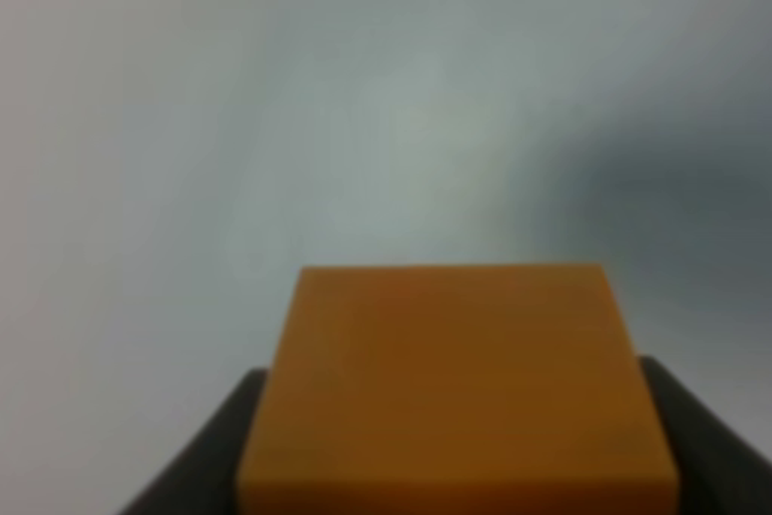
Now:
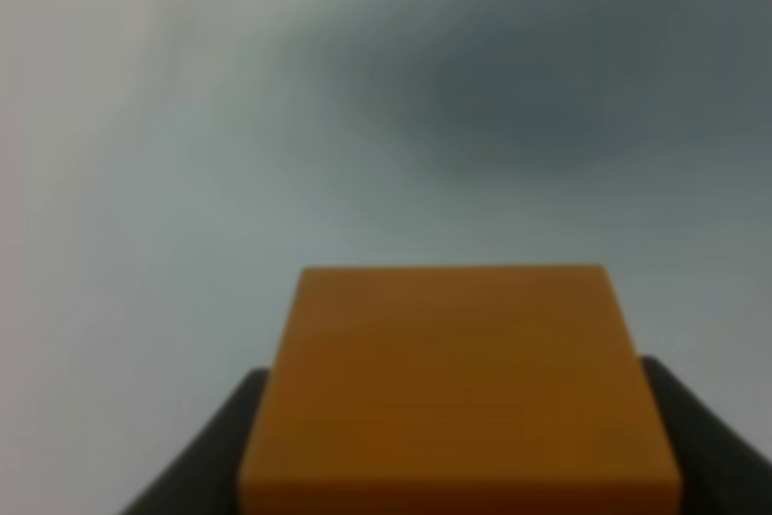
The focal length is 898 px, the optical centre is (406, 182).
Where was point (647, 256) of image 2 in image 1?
[640, 236]
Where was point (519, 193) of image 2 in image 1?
[533, 165]
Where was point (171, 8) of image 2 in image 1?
out of view
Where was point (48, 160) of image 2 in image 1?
[166, 97]
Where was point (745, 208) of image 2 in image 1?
[731, 201]
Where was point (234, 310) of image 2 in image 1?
[284, 242]
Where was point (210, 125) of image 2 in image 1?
[291, 80]
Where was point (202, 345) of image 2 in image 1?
[254, 269]
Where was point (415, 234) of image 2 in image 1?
[441, 192]
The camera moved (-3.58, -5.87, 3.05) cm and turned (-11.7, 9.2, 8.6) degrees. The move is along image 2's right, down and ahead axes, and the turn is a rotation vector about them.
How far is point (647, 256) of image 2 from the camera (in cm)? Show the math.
Same point in image 1: (640, 236)
Lens distortion: small
Corrected for the turn = (640, 236) rotated by (11.7, -9.2, -8.6) degrees = (484, 29)
Shift in y = 29 - 256 = -227 px
Pixels from centre = 29 - 182 = -153 px
Depth = (focal length · move down - pixels from centre · move ahead) / shift = (898 · (-5.87) - (-153) · 3.05) / (-227) = (-5271.26 - (-466.65)) / (-227) = -4804.61 / (-227) = 21.2 cm
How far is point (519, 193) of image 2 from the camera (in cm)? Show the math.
Same point in image 1: (533, 165)
Lens distortion: small
Corrected for the turn = (533, 165) rotated by (11.7, -9.2, -8.6) degrees = (371, -29)
Shift in y = -29 - 193 = -222 px
Pixels from centre = -29 - 182 = -211 px
Depth = (focal length · move down - pixels from centre · move ahead) / shift = (898 · (-5.87) - (-211) · 3.05) / (-222) = (-5271.26 - (-643.55)) / (-222) = -4627.71 / (-222) = 20.8 cm
